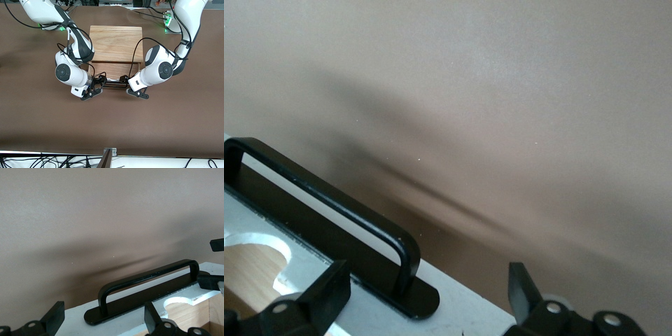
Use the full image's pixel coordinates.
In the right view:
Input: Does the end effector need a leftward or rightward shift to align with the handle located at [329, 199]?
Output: The handle located at [329, 199]? left.
